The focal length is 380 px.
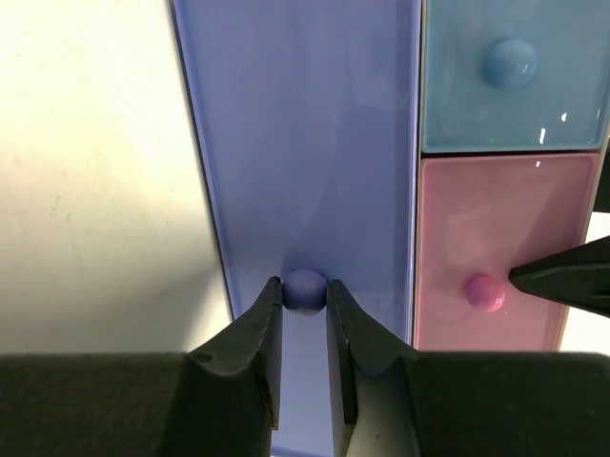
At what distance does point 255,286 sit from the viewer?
0.156 m

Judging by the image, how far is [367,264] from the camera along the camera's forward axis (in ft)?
0.481

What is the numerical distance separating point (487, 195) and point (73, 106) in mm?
165

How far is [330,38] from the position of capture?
11.7cm

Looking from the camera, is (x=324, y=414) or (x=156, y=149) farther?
(x=324, y=414)

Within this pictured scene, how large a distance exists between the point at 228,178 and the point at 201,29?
0.163 feet

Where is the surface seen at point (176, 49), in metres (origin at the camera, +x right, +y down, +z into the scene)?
(-0.043, -0.058, 0.118)

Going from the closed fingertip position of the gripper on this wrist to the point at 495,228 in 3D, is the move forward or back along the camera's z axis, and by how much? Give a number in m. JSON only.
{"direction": "forward", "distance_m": 0.034}

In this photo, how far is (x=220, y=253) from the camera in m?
0.151

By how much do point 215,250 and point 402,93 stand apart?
3.51 inches

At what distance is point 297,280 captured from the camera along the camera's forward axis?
14.3cm

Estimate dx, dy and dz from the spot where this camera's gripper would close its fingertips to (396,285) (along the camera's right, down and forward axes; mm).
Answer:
(36, -1, 1)

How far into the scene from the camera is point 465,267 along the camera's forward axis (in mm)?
193

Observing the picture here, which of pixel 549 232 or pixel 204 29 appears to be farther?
pixel 549 232

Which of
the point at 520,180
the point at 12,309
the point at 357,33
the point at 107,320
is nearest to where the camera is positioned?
the point at 12,309

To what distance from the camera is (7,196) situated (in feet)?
0.226

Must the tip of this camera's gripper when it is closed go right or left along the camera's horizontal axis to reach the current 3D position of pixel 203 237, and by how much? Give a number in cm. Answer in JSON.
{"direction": "left", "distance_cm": 3.7}

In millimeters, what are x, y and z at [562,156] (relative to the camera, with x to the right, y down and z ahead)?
(113, -35, 167)

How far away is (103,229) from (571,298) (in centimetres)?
20.2

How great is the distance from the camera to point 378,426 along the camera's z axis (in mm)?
51

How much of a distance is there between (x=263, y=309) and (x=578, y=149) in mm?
156

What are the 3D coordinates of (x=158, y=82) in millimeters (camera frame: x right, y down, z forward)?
(-45, -44, 109)

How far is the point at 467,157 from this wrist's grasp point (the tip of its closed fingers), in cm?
9.4

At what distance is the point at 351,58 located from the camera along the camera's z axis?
119mm

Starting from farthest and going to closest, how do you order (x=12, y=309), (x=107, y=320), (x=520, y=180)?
(x=520, y=180) > (x=107, y=320) > (x=12, y=309)

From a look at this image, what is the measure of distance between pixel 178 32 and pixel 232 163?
4.5cm

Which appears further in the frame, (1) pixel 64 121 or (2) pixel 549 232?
(2) pixel 549 232
